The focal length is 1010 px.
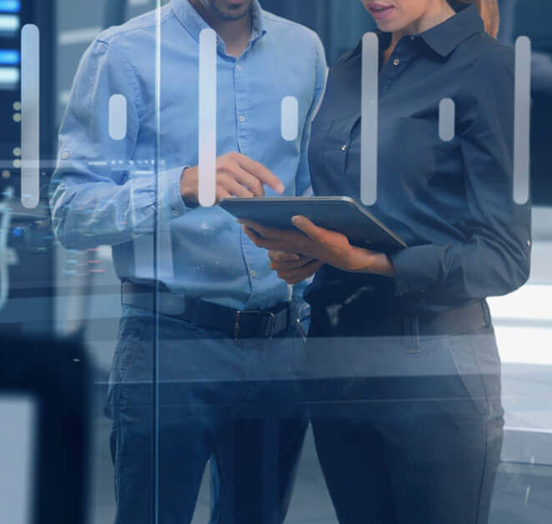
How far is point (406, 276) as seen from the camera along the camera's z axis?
56.8 inches

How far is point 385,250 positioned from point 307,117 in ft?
0.78

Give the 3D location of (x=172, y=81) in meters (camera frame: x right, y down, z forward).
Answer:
(-0.15, -0.27, 1.51)

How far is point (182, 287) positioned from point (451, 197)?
0.42 m

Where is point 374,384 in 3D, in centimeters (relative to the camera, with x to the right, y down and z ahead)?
(15, 18, 152)

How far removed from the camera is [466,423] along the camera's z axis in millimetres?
1481

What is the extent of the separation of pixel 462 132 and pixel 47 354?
0.72 m

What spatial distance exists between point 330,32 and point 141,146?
1.14ft

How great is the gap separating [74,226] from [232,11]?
0.40 m

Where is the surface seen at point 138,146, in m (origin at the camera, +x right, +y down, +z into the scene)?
(-0.20, -0.17, 1.50)

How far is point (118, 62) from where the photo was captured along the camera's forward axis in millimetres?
1504

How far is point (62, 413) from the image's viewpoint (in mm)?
1565

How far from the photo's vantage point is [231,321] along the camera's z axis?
1538mm

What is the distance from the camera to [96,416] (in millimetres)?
1569

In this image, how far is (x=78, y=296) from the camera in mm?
1581

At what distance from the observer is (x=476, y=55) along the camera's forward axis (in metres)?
1.44

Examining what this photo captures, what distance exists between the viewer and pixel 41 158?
5.08 feet

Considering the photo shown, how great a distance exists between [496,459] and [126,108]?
0.75m
